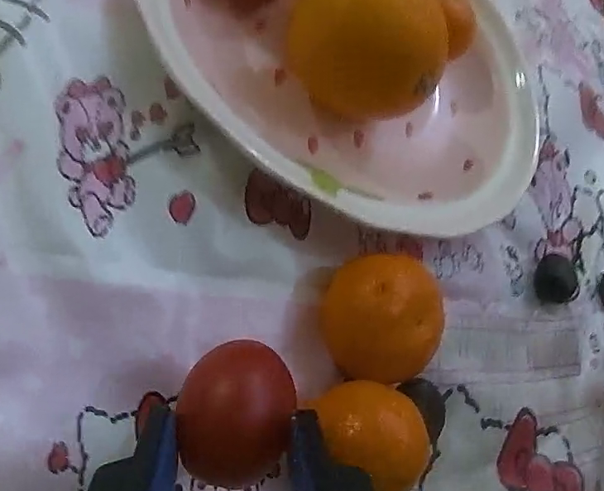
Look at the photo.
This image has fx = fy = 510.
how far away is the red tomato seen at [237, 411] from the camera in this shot 11.7 cm.
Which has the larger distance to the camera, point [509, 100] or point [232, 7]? Point [509, 100].
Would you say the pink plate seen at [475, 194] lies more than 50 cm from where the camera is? No.
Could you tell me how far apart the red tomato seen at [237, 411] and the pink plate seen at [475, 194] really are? 13.9 cm.
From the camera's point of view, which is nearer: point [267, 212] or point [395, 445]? Point [395, 445].
